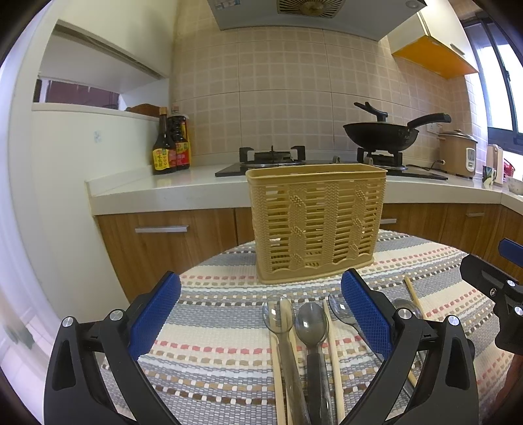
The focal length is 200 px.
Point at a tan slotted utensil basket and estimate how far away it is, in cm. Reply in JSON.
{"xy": [315, 222], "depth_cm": 23.7}
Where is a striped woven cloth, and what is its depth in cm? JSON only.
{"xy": [222, 330], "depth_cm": 19.2}
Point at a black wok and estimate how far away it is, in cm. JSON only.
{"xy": [382, 136], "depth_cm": 54.3}
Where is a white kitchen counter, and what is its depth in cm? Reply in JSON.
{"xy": [170, 190], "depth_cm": 37.7}
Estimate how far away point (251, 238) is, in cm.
43.0
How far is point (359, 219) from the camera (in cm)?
24.4
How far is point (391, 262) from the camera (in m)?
0.269
